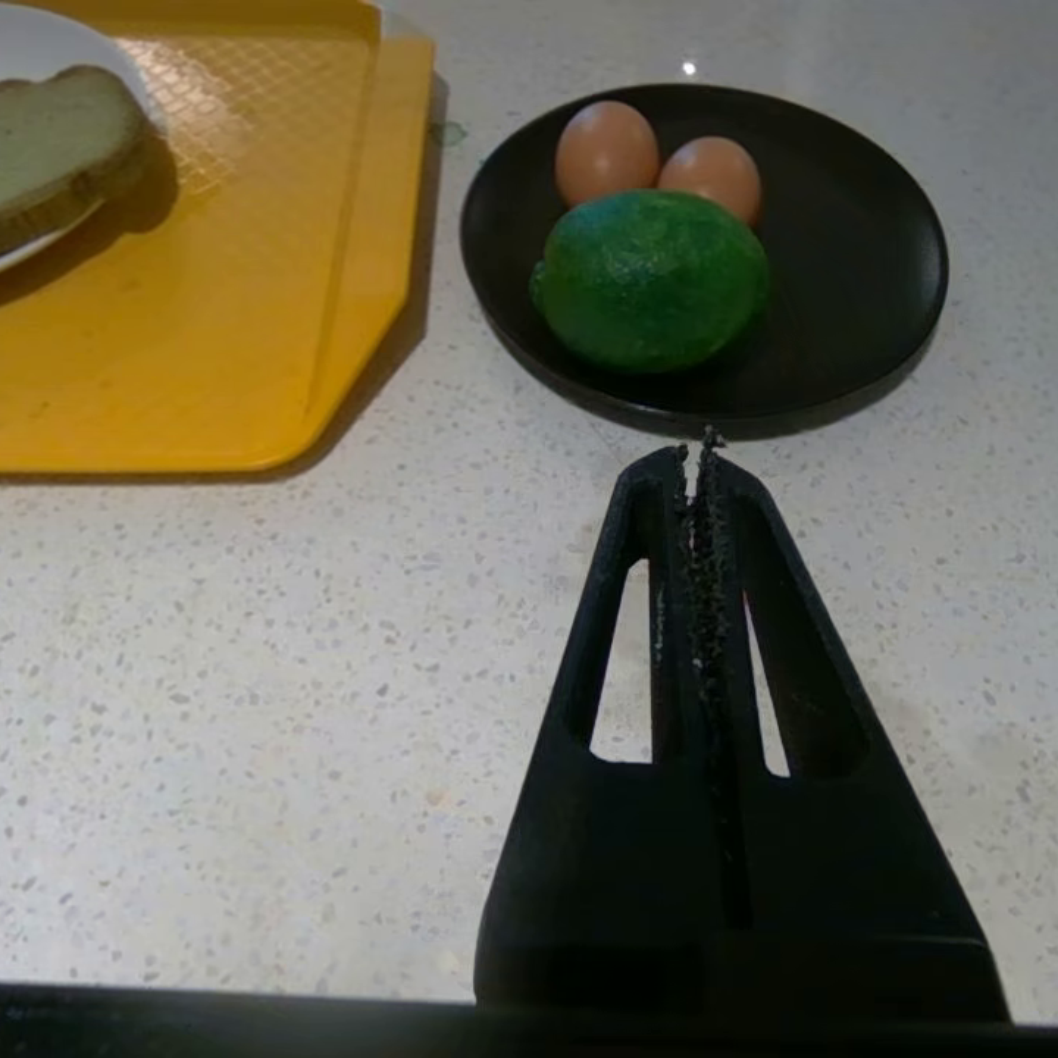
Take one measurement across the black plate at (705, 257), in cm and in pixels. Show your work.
Real span: about 19.8 cm
Edge pixels: (461, 244), (947, 271)
Span in pixels = sqrt((947 - 461)^2 + (271 - 244)^2) = 487 px
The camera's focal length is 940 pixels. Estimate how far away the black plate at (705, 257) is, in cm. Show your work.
Distance from the camera = focal length * real span / span in pixels = 940 * 19.8 / 487 = 38.2 cm
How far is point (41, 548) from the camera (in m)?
0.320
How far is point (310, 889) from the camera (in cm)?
26.7
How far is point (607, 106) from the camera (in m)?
0.384
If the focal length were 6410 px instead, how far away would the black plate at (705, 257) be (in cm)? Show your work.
Distance from the camera = focal length * real span / span in pixels = 6410 * 19.8 / 487 = 260.6 cm
